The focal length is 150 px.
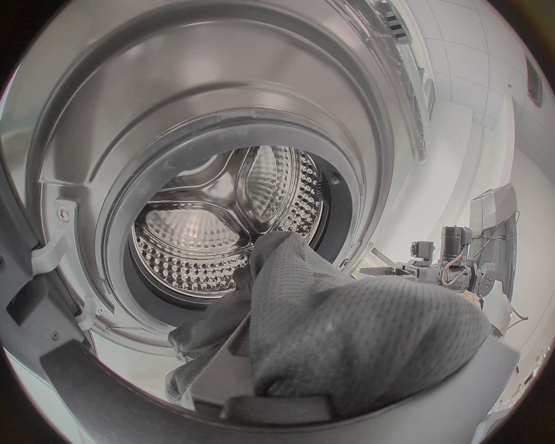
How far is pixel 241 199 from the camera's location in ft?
1.382

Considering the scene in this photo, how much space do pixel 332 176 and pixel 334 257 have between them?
0.496 ft

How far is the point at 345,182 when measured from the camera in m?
0.155

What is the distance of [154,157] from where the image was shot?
0.061 meters

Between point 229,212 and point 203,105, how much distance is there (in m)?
0.380

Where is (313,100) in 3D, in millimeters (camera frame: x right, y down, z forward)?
(27, -90, 91)

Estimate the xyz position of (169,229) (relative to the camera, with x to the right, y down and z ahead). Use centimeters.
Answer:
(-29.8, 2.4, 35.9)

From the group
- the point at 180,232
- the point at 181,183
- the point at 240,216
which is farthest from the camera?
the point at 240,216

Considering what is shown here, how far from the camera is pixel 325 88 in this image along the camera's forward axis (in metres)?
0.088

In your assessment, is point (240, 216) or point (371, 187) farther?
point (240, 216)

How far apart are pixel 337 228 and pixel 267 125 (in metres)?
0.201

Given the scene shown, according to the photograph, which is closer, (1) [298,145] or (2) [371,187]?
(1) [298,145]

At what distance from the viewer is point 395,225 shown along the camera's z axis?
181.3cm

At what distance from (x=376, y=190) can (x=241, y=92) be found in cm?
21.9

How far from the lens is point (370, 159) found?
0.519 ft

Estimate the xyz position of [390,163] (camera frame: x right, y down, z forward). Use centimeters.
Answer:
(16.3, -8.4, 17.7)

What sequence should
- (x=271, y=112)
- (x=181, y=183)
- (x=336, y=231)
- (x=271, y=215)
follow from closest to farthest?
(x=271, y=112) < (x=336, y=231) < (x=181, y=183) < (x=271, y=215)

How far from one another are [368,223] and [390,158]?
0.395ft

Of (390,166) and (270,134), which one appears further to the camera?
(390,166)

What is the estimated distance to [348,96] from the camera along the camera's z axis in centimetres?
9.9

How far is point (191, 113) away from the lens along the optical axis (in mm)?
63

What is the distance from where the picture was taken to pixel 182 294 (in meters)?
0.214

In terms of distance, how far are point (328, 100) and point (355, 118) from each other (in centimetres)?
3.8
